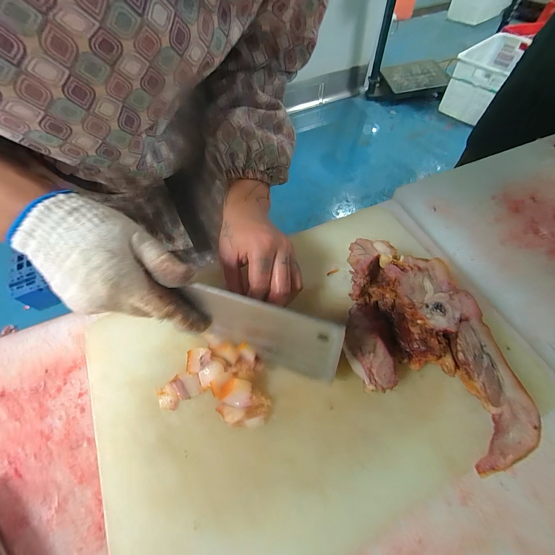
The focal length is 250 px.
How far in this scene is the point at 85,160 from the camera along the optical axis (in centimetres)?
20.7

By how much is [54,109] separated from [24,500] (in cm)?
36.1

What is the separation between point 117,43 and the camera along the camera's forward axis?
146 mm

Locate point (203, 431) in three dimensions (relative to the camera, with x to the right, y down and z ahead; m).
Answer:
(-0.076, 0.159, 0.257)

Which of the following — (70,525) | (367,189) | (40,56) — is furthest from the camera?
(367,189)

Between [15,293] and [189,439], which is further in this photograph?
[15,293]

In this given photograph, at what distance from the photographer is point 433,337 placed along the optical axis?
0.799 feet

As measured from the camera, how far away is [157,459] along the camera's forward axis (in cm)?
24.3

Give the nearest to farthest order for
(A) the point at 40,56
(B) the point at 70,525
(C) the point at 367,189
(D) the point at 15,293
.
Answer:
(A) the point at 40,56 < (B) the point at 70,525 < (D) the point at 15,293 < (C) the point at 367,189

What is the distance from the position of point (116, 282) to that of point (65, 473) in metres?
0.228

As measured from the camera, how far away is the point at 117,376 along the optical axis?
0.926 ft

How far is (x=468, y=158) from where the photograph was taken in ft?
2.922

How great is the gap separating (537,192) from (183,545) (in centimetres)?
70.0

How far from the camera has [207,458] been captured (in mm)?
245

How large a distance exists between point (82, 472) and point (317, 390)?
260 mm

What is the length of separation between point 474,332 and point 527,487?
15.9 centimetres

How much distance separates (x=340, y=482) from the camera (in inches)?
9.41

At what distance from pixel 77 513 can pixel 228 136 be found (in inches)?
16.48

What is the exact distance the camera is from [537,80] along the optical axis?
0.738m

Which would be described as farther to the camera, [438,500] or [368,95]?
[368,95]

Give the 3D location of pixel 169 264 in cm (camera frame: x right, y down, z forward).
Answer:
(-9.5, -1.1, 21.8)

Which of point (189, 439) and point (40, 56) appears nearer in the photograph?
point (40, 56)

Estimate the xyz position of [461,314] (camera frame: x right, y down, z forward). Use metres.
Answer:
(0.186, 0.037, 0.251)
